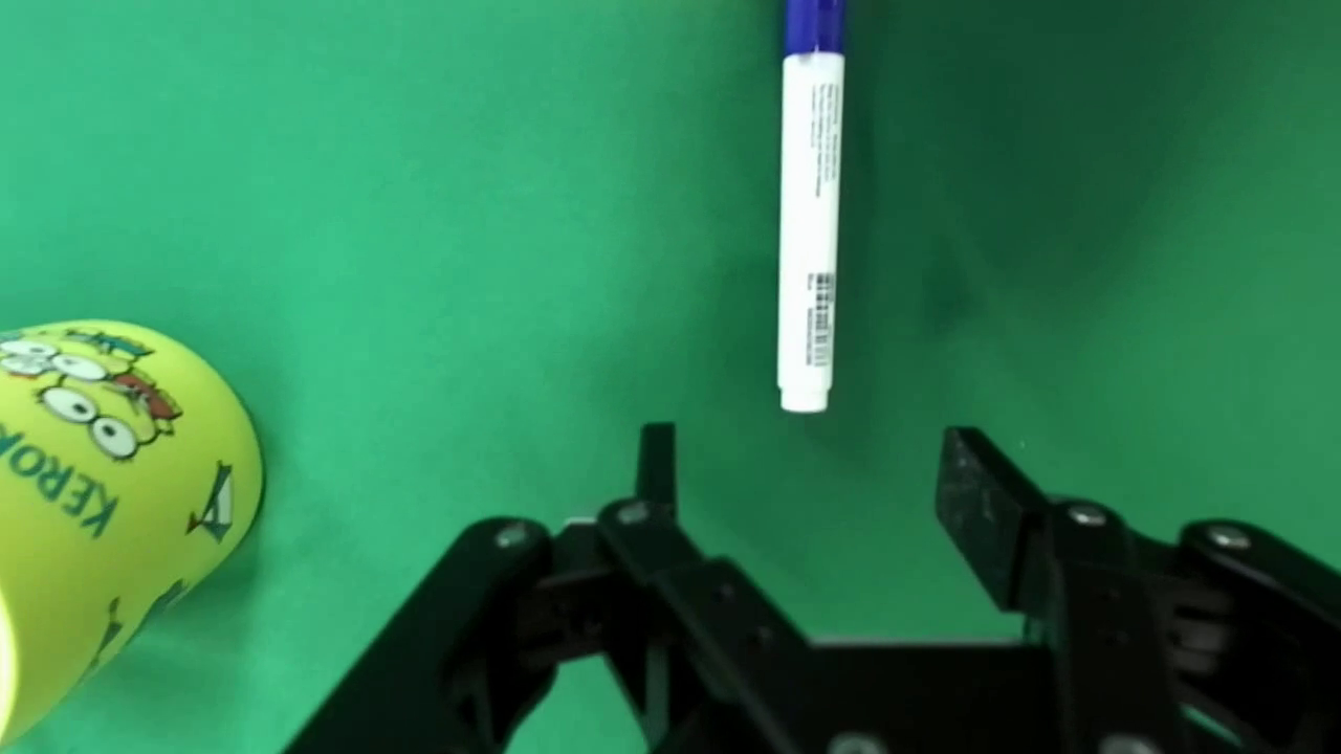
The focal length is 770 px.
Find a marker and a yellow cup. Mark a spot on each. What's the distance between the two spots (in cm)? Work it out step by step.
Marker: at (812, 64), depth ≈ 19.3 cm
Yellow cup: at (128, 436), depth ≈ 17.7 cm
Offset in the image plane ≈ 18.5 cm
Depth offset = 19.3 − 17.7 = 1.6 cm
Straight-line distance = √(offset in the image plane² + depth offset²) = √(18.5² + 1.6²) = 18.6 cm
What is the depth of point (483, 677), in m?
0.094
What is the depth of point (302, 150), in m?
0.209
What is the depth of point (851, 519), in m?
0.238
